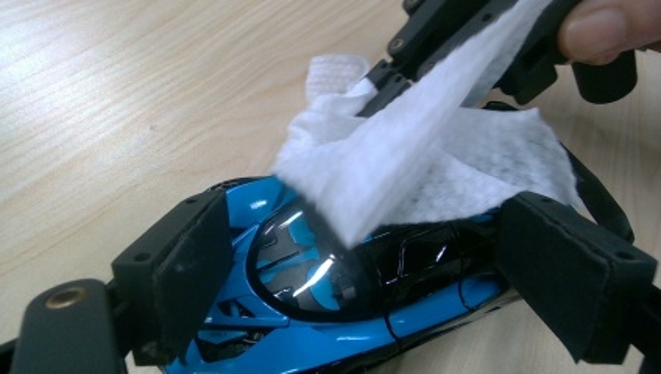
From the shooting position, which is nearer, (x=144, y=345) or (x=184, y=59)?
(x=144, y=345)

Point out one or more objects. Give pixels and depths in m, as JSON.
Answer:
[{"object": "wipe", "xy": [435, 156], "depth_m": 0.096}]

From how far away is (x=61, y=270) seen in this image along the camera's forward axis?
0.373 ft

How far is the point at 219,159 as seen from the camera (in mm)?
148

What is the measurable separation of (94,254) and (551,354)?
161mm

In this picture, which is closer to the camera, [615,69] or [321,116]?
[321,116]

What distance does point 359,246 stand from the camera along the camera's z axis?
0.308 ft

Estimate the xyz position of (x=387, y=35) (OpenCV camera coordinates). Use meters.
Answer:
(0.037, -0.101, 0.223)

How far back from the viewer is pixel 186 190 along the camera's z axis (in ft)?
0.449

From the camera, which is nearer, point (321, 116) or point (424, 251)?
point (424, 251)

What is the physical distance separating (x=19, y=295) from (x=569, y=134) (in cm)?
24.9

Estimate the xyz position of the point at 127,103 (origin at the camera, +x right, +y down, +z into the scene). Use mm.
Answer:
(-99, -41, 163)

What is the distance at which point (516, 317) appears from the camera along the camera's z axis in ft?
0.392

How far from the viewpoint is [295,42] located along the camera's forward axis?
208 millimetres

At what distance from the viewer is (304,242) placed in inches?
3.97

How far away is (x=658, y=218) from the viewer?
0.500 feet

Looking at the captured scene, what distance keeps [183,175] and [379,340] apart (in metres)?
0.102

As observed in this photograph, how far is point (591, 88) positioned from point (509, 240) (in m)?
0.135
